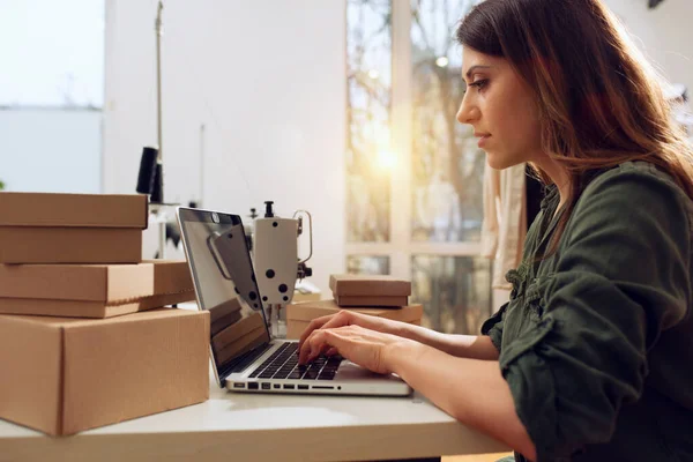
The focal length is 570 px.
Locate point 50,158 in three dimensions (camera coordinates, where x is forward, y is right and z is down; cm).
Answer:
(373, -192, -47)

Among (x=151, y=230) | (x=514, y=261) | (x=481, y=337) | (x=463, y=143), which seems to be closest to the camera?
(x=481, y=337)

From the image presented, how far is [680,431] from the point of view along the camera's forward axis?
73 centimetres

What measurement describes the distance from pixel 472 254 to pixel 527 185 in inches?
47.2

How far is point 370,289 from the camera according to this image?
49.9 inches

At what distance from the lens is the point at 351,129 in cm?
379

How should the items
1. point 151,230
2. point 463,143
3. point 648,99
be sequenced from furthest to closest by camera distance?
point 463,143, point 151,230, point 648,99

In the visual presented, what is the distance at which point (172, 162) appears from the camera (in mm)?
3492

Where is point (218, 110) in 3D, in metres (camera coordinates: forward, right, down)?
(3.54, -0.79, -0.74)

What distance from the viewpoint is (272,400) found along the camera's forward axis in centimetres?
81

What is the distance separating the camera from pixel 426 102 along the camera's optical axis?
3.82 m

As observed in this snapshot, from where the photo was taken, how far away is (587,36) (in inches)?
33.0

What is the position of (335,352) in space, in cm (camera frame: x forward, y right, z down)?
(102, -2, 22)

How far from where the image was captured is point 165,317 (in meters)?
0.76

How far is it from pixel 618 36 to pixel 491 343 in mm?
559

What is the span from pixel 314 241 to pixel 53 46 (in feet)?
7.11

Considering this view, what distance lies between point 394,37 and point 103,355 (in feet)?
11.6

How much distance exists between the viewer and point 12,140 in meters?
3.70

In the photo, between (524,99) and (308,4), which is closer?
(524,99)

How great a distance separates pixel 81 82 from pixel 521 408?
12.5 ft

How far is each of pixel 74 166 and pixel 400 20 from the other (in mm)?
2340

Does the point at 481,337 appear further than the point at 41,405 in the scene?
Yes

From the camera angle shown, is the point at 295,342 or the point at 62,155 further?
the point at 62,155
